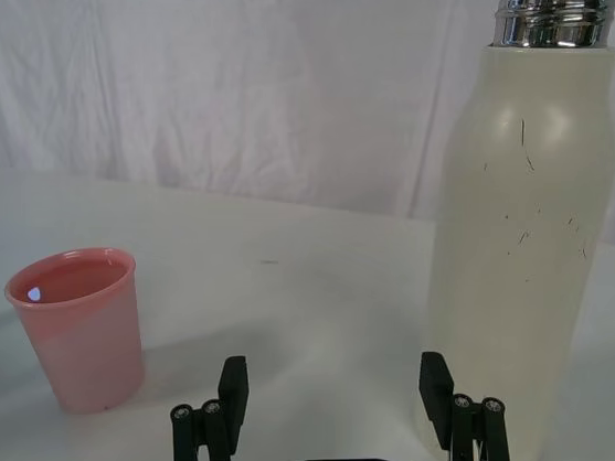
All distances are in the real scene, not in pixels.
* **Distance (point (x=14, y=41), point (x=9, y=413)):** 742 mm
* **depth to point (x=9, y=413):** 268 mm
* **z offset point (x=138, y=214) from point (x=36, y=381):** 280 mm
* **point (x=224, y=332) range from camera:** 338 mm
